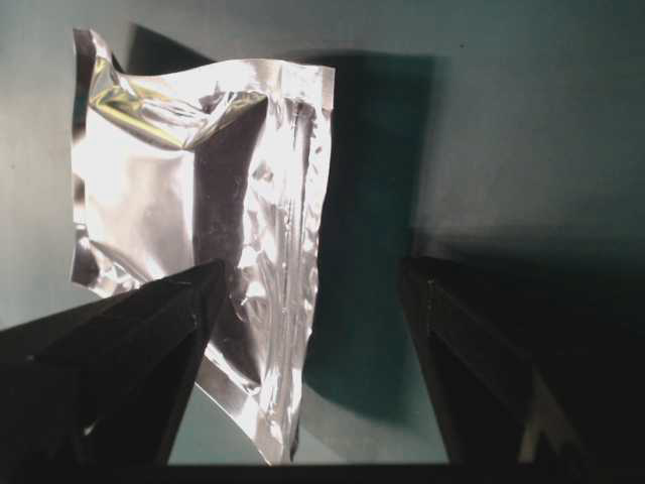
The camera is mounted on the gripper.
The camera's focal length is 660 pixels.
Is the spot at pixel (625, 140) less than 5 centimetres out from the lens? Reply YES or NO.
NO

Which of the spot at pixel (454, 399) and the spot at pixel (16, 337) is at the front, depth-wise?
spot at pixel (16, 337)

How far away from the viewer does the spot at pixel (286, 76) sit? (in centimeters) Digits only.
18.0

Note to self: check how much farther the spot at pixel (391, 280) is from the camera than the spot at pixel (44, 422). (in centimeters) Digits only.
8.6

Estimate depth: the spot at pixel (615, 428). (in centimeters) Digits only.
7.7

